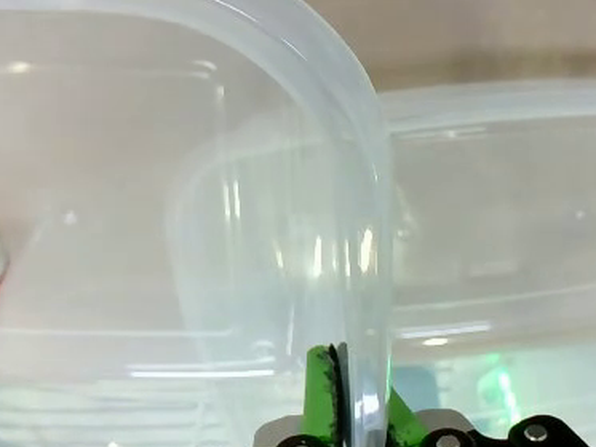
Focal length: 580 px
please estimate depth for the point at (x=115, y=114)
30.3 cm, roughly.
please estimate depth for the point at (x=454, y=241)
Depth: 34.1 cm.
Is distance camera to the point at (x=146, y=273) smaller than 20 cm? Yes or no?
No
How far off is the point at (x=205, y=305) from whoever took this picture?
Around 34.8 cm.
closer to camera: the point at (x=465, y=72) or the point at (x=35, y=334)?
The point at (x=465, y=72) is closer.
